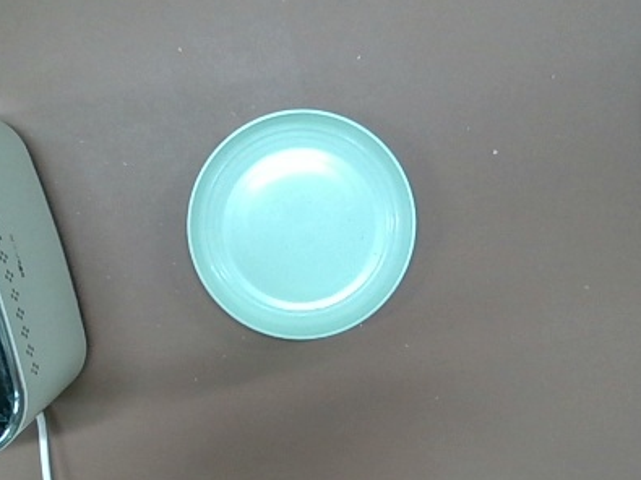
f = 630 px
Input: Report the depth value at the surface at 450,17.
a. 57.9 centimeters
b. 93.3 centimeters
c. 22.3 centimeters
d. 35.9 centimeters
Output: a. 57.9 centimeters
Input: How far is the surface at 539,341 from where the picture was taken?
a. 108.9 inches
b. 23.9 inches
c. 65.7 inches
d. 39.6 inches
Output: b. 23.9 inches
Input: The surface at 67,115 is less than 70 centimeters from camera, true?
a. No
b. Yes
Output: b. Yes
